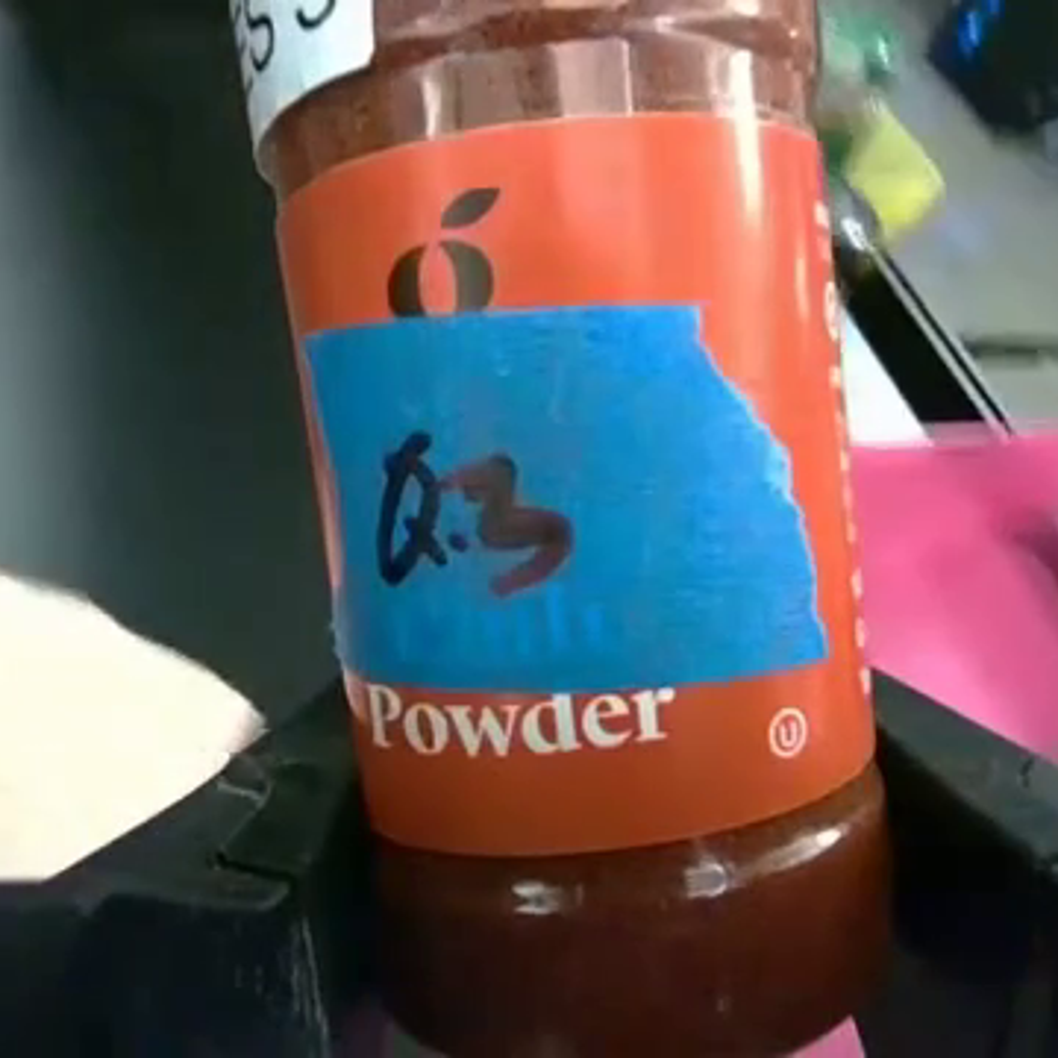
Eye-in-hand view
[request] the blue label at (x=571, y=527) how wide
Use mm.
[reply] 33 mm
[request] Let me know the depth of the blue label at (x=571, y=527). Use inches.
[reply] 2.5 in
